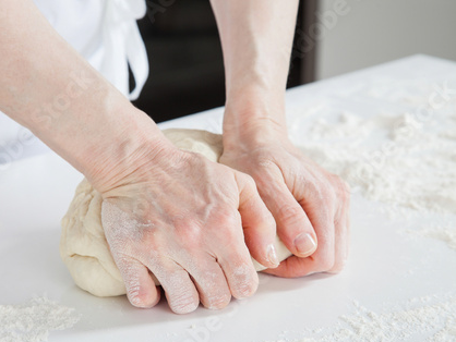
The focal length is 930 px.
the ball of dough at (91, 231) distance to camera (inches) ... 27
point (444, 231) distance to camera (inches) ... 29
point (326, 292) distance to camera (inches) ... 27
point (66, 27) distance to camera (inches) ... 34
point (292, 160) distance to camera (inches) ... 28
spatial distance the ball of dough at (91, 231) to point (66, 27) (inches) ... 10
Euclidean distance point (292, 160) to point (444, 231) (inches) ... 5
